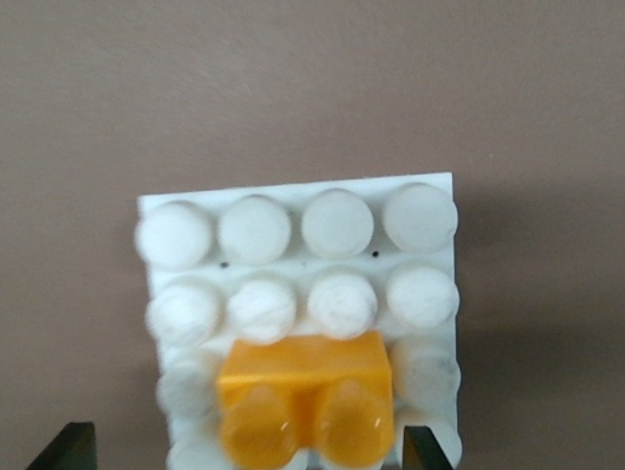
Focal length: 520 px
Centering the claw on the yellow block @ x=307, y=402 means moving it 0.019 meters right and 0.003 meters up.
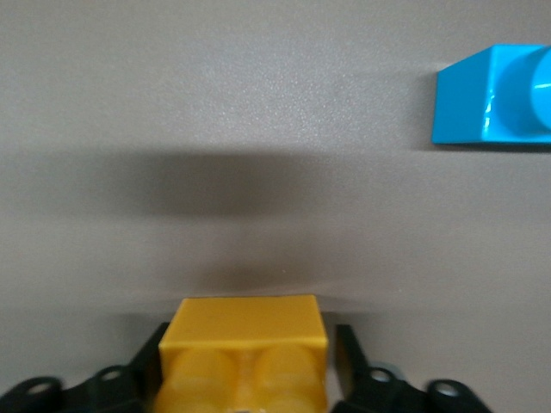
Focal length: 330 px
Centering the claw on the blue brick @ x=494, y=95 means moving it 0.080 meters right and 0.104 meters up.
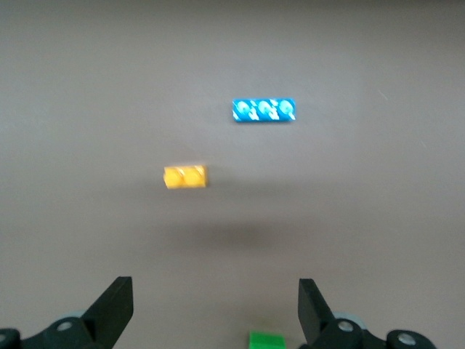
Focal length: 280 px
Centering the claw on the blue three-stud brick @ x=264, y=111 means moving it 0.054 meters right and 0.138 meters up.
